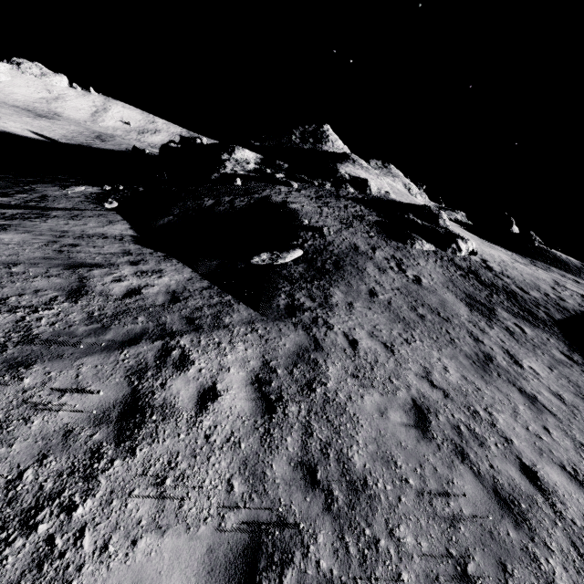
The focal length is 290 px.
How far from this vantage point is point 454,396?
22.1ft

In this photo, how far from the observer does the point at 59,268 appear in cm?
748

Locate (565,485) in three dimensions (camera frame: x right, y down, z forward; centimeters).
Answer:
(484, 343, 517)

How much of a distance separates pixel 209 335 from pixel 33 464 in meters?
3.33

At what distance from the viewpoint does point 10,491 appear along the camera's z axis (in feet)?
10.2

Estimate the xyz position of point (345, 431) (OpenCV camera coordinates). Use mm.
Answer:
(917, 2390, 5016)

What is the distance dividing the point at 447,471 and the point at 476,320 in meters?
8.39

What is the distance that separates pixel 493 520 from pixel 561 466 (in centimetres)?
265

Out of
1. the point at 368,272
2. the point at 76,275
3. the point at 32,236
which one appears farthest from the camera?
the point at 368,272

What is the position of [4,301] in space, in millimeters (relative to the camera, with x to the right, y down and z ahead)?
(-5557, 185, 5637)

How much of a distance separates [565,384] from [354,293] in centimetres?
681

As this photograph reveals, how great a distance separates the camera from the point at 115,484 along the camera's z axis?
11.3 ft

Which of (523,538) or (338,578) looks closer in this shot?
(338,578)

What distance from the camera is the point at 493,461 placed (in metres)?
5.23

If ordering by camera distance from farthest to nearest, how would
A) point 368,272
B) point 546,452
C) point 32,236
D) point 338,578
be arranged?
1. point 368,272
2. point 32,236
3. point 546,452
4. point 338,578

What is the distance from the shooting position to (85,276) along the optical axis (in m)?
7.50

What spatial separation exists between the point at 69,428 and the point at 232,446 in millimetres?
2138

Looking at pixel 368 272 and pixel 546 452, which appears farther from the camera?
pixel 368 272

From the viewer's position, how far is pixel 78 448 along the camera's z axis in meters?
3.64

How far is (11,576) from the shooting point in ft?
8.57

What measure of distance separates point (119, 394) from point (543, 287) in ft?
77.6

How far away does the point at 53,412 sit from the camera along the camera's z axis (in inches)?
154

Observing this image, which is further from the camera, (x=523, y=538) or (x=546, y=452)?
(x=546, y=452)
